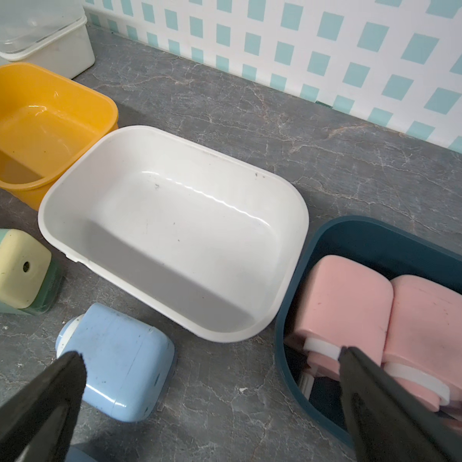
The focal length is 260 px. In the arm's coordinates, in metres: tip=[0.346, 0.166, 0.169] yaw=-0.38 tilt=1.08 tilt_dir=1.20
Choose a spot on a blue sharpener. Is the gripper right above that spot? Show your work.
Blue sharpener: at (120, 368)
Where the gripper would land: (212, 399)
Gap right in the image ≈ -0.058 m
Gap up in the image ≈ 0.011 m
Image right, in the arm's axes = (cos(yaw), sin(yaw)) = (cos(-0.38), sin(-0.38)) = (0.929, -0.371)
Image up, in the arm's axes = (-sin(yaw), cos(yaw)) = (0.371, 0.929)
Move = gap right * image right + gap up * image up = -0.058 * (0.929, -0.371) + 0.011 * (0.371, 0.929) = (-0.050, 0.032) m
Goal = tip + move = (0.346, 0.166) + (-0.050, 0.032) = (0.296, 0.198) m
Distance to move = sqrt((-0.050)^2 + 0.032^2) = 0.059 m
Lined up (within 0.02 m)? 0.059 >= 0.02, so no
